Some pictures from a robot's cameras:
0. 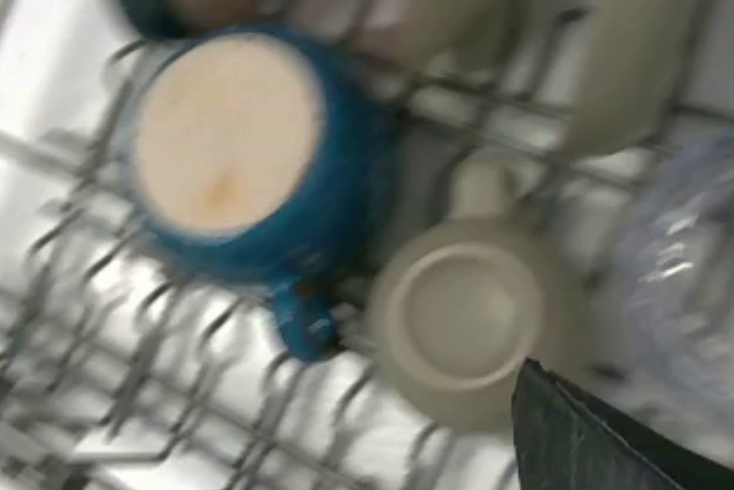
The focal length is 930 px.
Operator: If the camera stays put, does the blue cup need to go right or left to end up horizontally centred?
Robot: Right.
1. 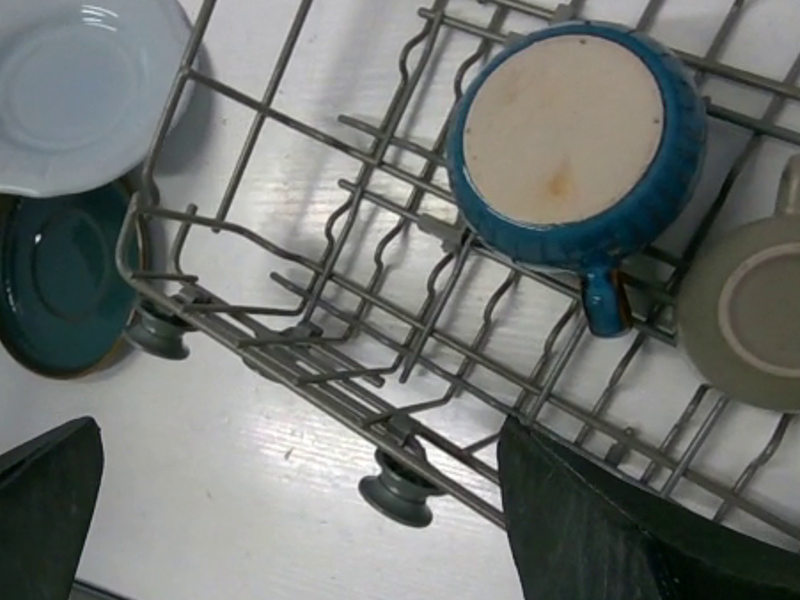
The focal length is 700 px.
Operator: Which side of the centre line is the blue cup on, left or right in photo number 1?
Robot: Right.
